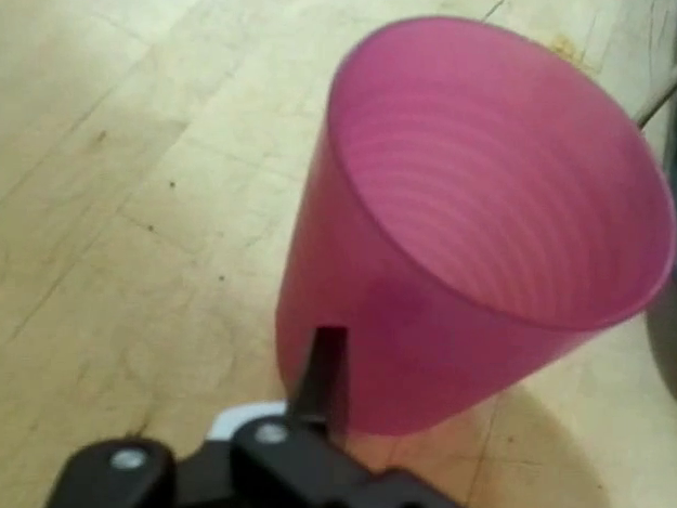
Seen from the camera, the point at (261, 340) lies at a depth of 211 millimetres.
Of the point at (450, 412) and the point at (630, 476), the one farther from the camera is the point at (630, 476).
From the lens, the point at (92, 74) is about 241 millimetres away.
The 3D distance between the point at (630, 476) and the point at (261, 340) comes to 114 millimetres.
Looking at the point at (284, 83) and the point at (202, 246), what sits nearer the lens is the point at (202, 246).
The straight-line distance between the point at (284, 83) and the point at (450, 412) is 128 millimetres.
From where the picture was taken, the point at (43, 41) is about 241 millimetres away.
